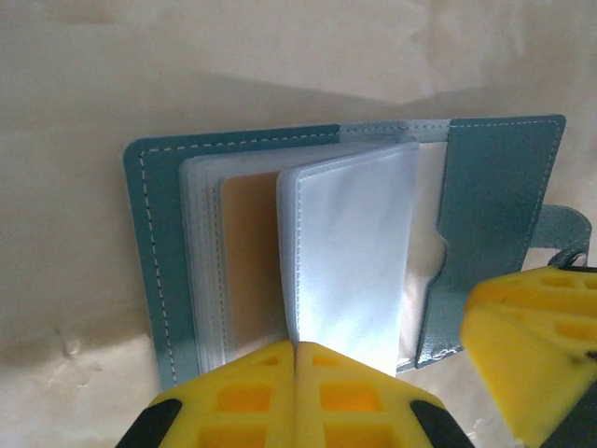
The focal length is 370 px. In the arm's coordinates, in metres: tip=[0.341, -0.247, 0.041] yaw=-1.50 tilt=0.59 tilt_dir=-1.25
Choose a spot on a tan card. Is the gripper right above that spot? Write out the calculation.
Tan card: pixel (247, 267)
Going straight down, the gripper lands at: (275, 341)
Gap right in the picture ≈ -0.007 m
Gap up in the picture ≈ 0.024 m
Picture right, in the arm's axes = (cos(yaw), sin(yaw)) = (cos(-1.50), sin(-1.50)) = (0.071, -0.997)
Picture up, in the arm's axes = (-sin(yaw), cos(yaw)) = (0.997, 0.071)
Move = gap right × picture right + gap up × picture up = -0.007 × (0.071, -0.997) + 0.024 × (0.997, 0.071) = (0.023, 0.009) m
New position = tip + move = (0.341, -0.247) + (0.023, 0.009) = (0.364, -0.238) m
Distance to move = √(0.023² + 0.009²) = 0.025 m
Lined up (within 0.02 m)? 0.025 ≥ 0.02, so no
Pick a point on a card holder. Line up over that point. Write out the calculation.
Card holder: pixel (154, 252)
Going straight down, the gripper lands at: (275, 341)
Gap right in the picture ≈ -0.026 m
Gap up in the picture ≈ 0.027 m
Picture right, in the arm's axes = (cos(yaw), sin(yaw)) = (cos(-1.50), sin(-1.50)) = (0.071, -0.997)
Picture up, in the arm's axes = (-sin(yaw), cos(yaw)) = (0.997, 0.071)
Move = gap right × picture right + gap up × picture up = -0.026 × (0.071, -0.997) + 0.027 × (0.997, 0.071) = (0.025, 0.028) m
New position = tip + move = (0.341, -0.247) + (0.025, 0.028) = (0.366, -0.219) m
Distance to move = √(0.025² + 0.028²) = 0.038 m
Already lined up (within 0.02 m)? 0.038 ≥ 0.02, so no
